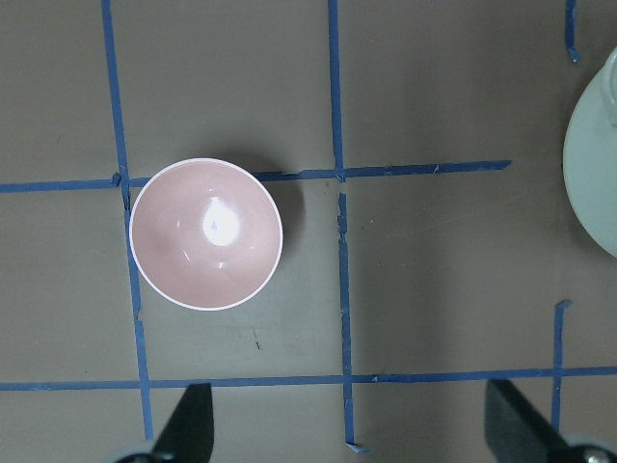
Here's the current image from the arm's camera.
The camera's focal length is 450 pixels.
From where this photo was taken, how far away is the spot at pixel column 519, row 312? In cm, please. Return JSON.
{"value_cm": 50.2}
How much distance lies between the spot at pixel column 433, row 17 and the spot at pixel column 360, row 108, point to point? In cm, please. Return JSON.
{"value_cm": 11.8}
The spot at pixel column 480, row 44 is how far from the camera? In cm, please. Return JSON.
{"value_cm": 46.5}
